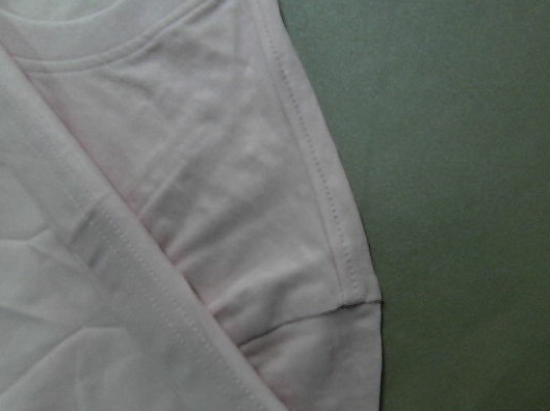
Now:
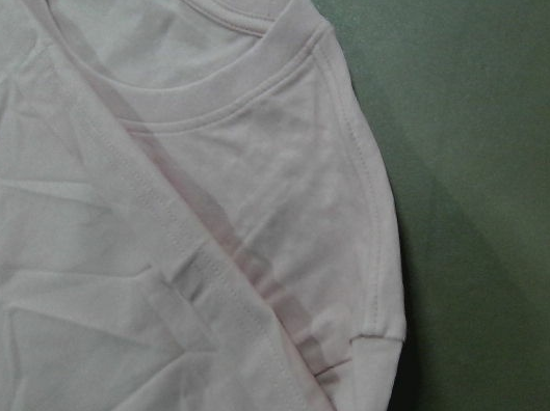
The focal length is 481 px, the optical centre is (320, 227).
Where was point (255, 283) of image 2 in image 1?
[163, 246]
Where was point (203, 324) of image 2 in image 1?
[103, 294]
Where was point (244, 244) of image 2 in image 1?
[152, 201]
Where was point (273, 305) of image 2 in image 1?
[185, 271]
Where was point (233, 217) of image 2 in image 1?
[140, 169]
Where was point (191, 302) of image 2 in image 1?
[91, 268]
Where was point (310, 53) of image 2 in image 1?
out of view
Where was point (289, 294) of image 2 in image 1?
[202, 258]
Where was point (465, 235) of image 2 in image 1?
[407, 189]
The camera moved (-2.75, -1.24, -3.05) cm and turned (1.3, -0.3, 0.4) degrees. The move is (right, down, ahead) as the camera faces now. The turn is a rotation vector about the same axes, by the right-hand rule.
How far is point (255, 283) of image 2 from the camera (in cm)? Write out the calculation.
Match in image 1: (163, 246)
Lens distortion: small
Corrected for the turn = (163, 246) rotated by (-1.3, 0.3, -0.4) degrees = (166, 258)
Parallax in x = 166 - 255 = -89 px
Pixels from centre = 166 - 320 = -154 px
Depth = (focal length * move right - pixels from centre * move ahead) / parallax = (481 * (-2.75) - (-154) * (-3.05)) / (-89) = (-1322.75 - 469.7) / (-89) = -1792.45 / (-89) = 20.1 cm
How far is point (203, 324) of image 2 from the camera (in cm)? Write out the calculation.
Match in image 1: (103, 294)
Lens distortion: small
Corrected for the turn = (103, 294) rotated by (-1.3, 0.3, -0.4) degrees = (106, 307)
Parallax in x = 106 - 203 = -97 px
Pixels from centre = 106 - 320 = -214 px
Depth = (focal length * move right - pixels from centre * move ahead) / parallax = (481 * (-2.75) - (-214) * (-3.05)) / (-97) = (-1322.75 - 652.7) / (-97) = -1975.45 / (-97) = 20.4 cm
